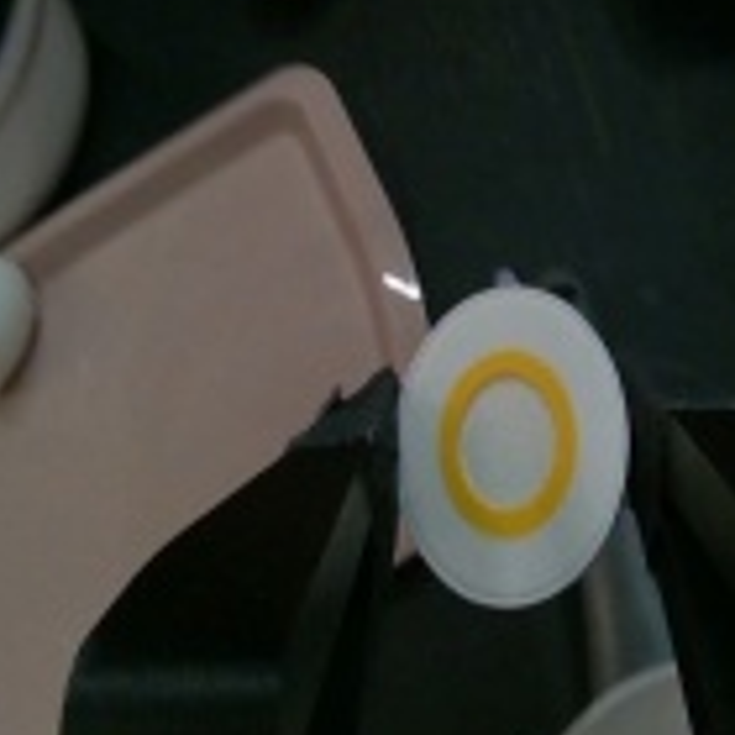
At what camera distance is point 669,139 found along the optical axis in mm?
278

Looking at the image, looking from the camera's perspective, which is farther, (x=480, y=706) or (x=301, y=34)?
(x=301, y=34)

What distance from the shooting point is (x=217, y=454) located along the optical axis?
0.954 ft

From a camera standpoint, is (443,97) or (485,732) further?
(443,97)

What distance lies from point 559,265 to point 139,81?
0.186m

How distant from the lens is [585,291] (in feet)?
0.890

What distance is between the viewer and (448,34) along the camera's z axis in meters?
0.315

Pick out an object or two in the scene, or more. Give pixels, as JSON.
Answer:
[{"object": "yellow ring", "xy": [506, 459]}]

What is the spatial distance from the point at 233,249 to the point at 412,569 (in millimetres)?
113

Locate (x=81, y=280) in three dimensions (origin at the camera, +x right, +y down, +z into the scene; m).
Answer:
(-0.108, -0.025, 0.328)

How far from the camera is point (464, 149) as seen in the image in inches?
11.78

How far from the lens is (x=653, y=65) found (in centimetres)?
28.8

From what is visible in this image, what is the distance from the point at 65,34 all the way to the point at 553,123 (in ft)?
0.635

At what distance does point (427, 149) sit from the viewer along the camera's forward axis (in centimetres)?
30.3

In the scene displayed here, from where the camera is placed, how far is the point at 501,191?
11.44 inches

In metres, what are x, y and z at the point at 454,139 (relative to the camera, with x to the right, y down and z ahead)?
(0.032, -0.063, 0.302)

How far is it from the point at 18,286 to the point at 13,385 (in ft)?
0.095
